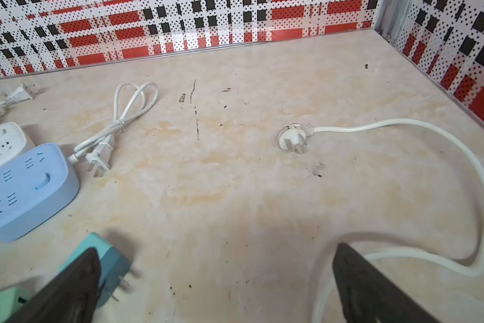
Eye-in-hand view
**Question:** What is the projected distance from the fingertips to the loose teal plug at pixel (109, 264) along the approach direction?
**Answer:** 7.2 cm ahead.

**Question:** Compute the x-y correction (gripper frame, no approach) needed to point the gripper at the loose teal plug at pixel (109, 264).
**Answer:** It's 8.8 cm to the left and 10.4 cm down.

